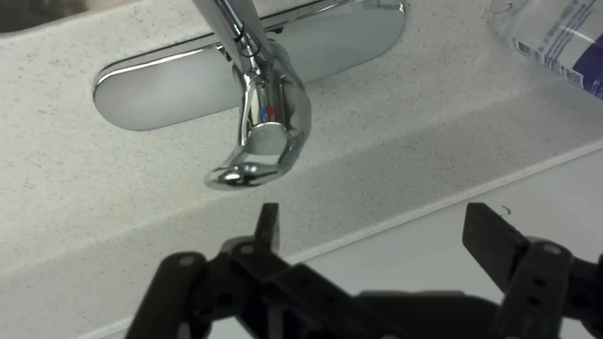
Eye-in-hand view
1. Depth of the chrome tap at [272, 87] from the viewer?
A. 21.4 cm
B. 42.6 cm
A. 21.4 cm
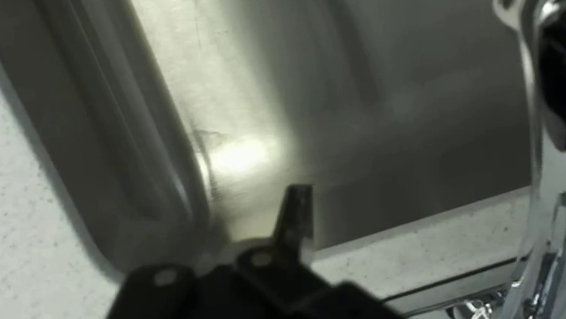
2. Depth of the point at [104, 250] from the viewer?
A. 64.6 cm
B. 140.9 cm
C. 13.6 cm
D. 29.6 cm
D. 29.6 cm
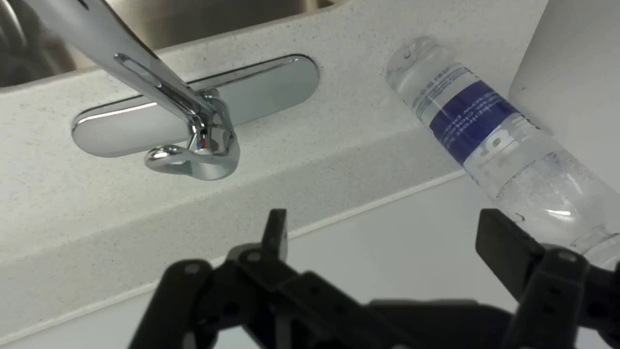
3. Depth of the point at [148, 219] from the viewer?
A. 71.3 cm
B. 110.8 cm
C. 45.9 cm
C. 45.9 cm
